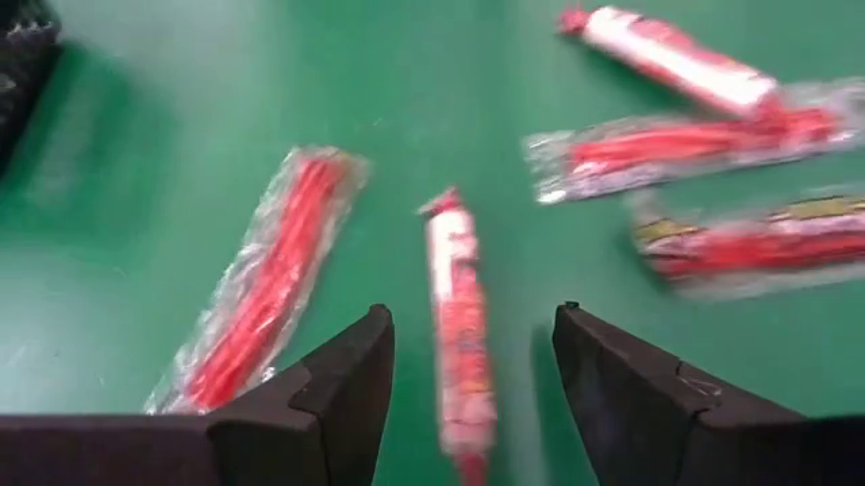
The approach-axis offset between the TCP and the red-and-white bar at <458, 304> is 7mm.
